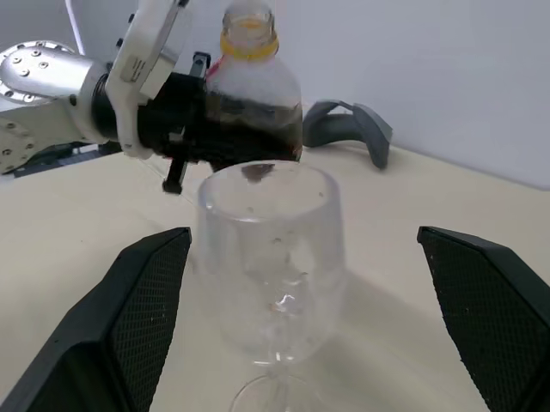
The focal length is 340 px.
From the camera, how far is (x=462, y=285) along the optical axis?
0.081 m

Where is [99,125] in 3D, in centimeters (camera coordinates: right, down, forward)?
(-12.8, -5.8, 25.3)

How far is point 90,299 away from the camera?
0.207 ft

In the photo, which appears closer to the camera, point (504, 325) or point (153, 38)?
point (504, 325)

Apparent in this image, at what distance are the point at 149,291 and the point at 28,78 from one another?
0.239 m

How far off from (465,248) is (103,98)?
0.247m

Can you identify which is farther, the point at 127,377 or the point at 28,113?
the point at 28,113

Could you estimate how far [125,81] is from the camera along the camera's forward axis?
0.683 feet

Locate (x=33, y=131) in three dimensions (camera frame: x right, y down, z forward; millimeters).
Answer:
(-172, -52, 245)

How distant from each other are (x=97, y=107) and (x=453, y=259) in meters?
0.249

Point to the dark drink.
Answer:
(249, 129)

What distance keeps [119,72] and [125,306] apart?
0.183 m

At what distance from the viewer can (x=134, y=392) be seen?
0.208 ft

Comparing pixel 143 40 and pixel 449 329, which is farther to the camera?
pixel 143 40

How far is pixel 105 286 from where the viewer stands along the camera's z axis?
0.066 metres

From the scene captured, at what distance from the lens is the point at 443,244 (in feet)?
0.295

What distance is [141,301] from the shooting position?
68mm

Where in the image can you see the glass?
(270, 249)

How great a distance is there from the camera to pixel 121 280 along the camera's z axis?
0.220ft
